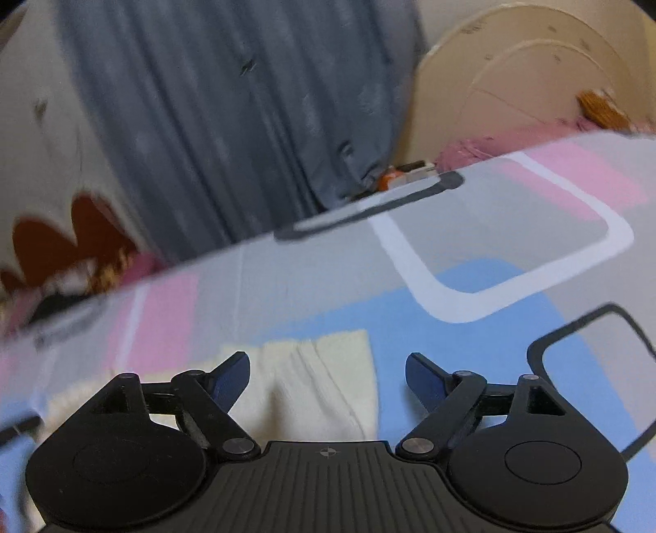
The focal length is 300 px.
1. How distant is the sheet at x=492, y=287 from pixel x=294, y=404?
Approximately 0.170 m
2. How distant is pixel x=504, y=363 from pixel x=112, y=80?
Approximately 1.336 m
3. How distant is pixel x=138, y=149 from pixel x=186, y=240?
Approximately 0.434 m
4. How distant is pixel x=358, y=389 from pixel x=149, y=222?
Approximately 1.273 m
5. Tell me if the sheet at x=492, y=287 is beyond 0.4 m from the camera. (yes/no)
No
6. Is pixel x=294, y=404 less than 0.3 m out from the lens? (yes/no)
Yes
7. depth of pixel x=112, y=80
Approximately 0.728 m
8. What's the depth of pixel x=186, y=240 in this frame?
Approximately 1.167 m
